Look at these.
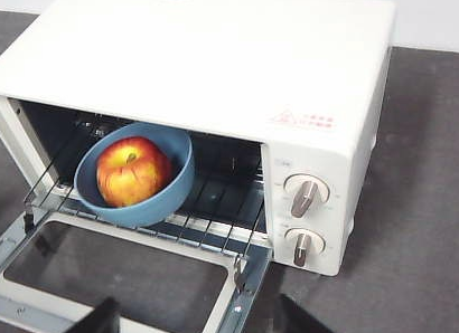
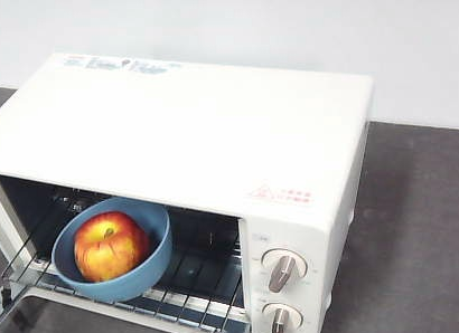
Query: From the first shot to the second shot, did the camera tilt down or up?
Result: up
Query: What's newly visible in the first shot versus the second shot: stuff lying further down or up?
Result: down
